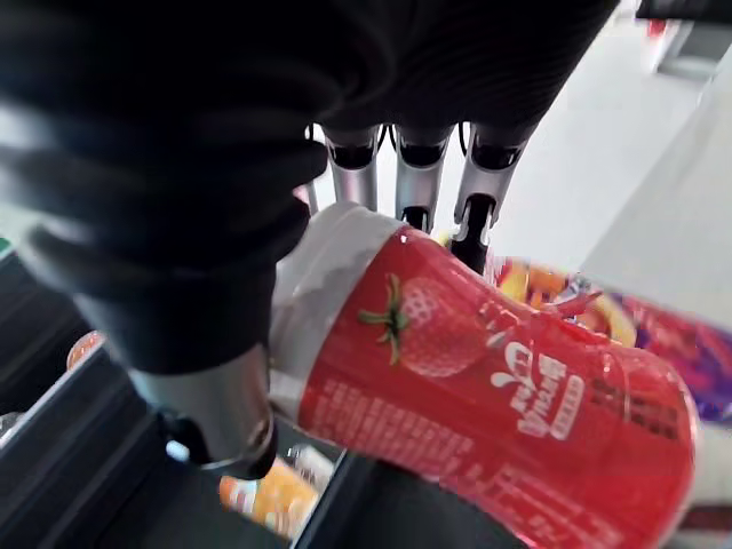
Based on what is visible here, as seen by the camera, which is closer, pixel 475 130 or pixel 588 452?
pixel 588 452

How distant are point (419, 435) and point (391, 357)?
2.0cm

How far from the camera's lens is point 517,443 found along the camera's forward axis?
0.080 m

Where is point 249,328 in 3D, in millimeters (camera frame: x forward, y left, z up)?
(66, 20, -8)

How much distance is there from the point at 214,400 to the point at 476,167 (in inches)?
4.50

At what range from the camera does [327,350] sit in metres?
0.082

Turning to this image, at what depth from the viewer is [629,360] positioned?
0.093 m

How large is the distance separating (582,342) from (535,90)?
65 mm

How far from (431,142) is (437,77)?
1.90 inches

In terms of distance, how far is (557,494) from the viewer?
8.0 centimetres

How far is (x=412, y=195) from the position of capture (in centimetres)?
14.6

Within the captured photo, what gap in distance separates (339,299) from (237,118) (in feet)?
0.155

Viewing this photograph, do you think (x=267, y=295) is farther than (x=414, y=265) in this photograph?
No

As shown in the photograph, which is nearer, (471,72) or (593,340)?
(471,72)

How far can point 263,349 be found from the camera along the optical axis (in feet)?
0.241

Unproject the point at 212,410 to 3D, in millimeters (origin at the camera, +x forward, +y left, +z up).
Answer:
(69, 29, -25)

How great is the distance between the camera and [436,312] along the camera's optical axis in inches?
3.40

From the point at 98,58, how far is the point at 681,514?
0.134 meters

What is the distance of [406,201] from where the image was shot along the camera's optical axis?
15.0 cm

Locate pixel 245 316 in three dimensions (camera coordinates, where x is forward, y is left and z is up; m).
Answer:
(0.063, 0.020, -0.005)

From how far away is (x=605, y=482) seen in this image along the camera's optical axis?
7.9 cm
